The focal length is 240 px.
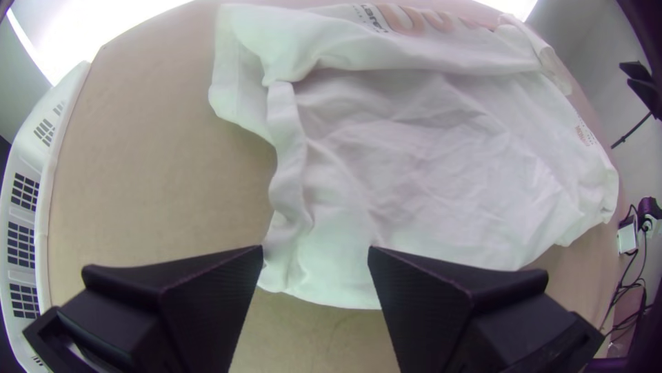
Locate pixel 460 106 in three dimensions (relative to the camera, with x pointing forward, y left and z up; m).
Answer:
(0.176, -0.132, 0.076)

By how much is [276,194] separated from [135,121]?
0.626 ft

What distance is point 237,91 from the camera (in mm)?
157

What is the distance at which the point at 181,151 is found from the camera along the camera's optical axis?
171 millimetres

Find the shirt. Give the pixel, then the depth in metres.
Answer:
(427, 159), 0.154 metres

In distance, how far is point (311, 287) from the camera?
11.3 centimetres

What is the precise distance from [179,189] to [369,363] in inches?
7.22

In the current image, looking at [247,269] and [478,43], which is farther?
[478,43]

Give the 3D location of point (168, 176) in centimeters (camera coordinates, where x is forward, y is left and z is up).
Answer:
(16.4, 11.6, 1.1)

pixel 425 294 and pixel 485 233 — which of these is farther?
pixel 485 233

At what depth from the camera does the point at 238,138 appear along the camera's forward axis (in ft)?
0.58

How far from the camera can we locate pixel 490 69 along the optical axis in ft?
0.66

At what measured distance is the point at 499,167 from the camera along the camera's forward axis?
0.16 m

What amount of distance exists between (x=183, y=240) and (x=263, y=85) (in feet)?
0.42

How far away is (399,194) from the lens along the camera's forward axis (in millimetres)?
142

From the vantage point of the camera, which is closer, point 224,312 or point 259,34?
point 224,312

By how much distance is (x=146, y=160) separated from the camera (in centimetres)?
16.8

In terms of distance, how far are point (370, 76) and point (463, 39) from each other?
0.19 m
